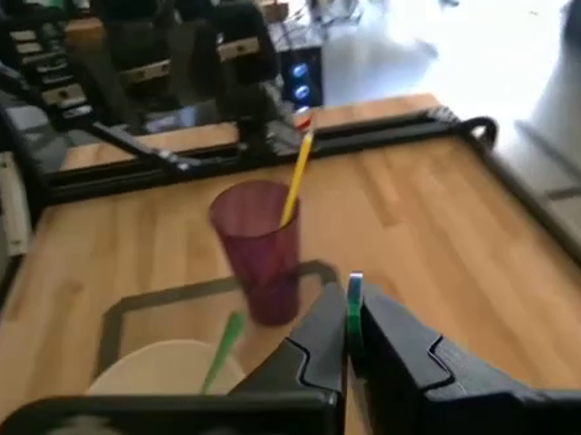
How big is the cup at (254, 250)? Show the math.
Actual span ≈ 16.1 cm
Opposite edges: (254, 180), (254, 320)
Span in pixels = 320 - 180 = 140 px
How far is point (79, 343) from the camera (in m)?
0.498
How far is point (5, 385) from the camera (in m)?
0.461
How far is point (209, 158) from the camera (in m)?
0.758
